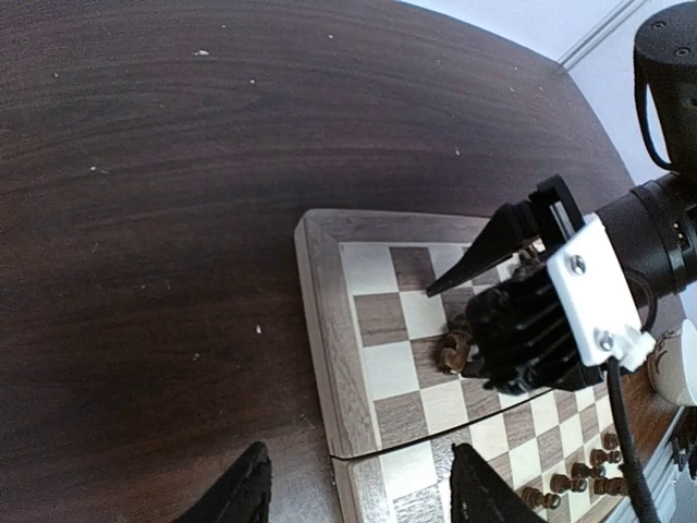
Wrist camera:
How far off is the surface at (224, 301) from whoever took this picture? Tell me briefly. -> Somewhere near 20.0 cm.
What's the camera depth reading for the surface at (445, 385)? Tell me briefly. -> The depth is 21.1 cm.
At what distance from the camera does the surface at (551, 217) appear? Tell me briefly. -> Depth: 15.7 cm.
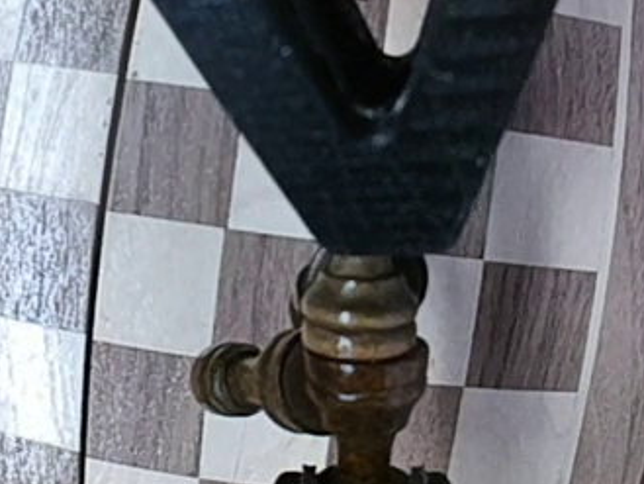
How far off is the surface at (143, 306) from whoever took this picture? Tell me briefly. -> Somewhere near 14.9 cm.
What's the camera depth reading for the surface at (392, 294)? Tell me briefly. -> The depth is 8.2 cm.
At what distance from the camera does the surface at (368, 8) appear? Tell me briefly. -> Depth: 14.6 cm.
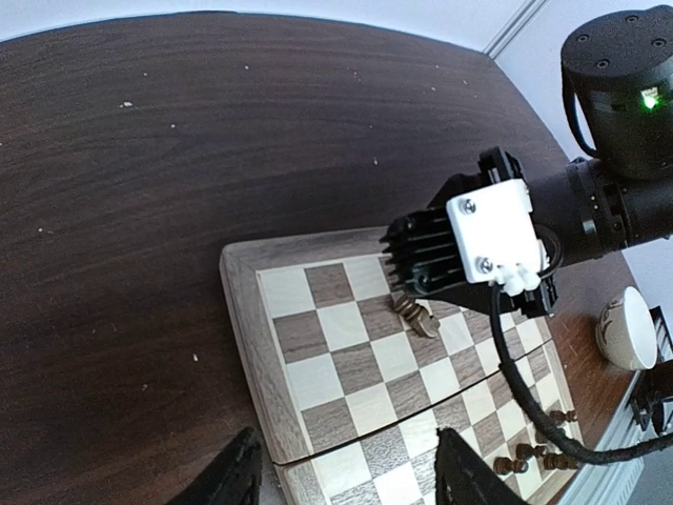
How far off is the surface at (149, 178) from whoever took this picture? Tell me briefly. -> Somewhere near 24.5 cm.
What's the camera depth reading for the surface at (215, 356)? Tell me briefly. -> The depth is 21.5 cm.
At what distance from the camera does the surface at (517, 490) appear? Tell me briefly. -> Depth: 23.1 cm.
